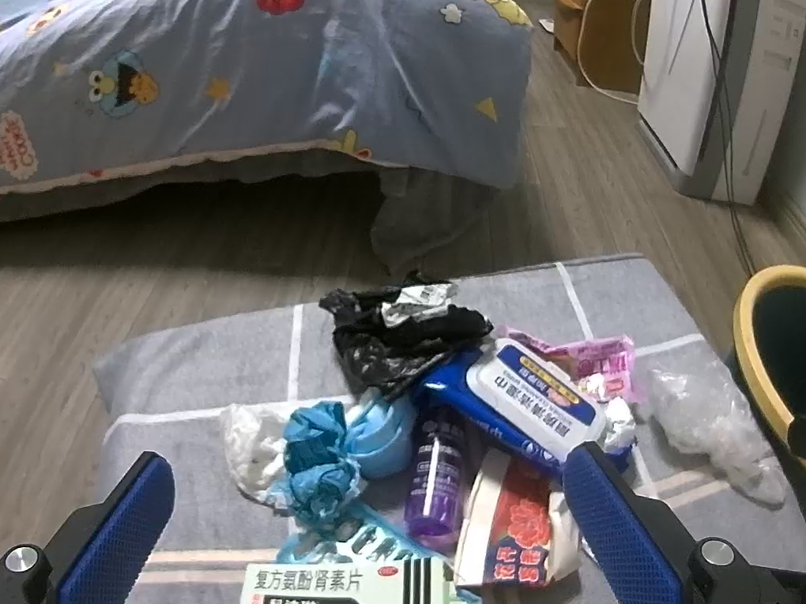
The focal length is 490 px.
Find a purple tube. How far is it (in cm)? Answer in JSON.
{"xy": [434, 507], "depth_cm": 27.7}
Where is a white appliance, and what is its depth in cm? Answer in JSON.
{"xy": [676, 104], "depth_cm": 88.6}
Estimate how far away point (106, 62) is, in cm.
65.1
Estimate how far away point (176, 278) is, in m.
0.840
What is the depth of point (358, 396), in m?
0.368
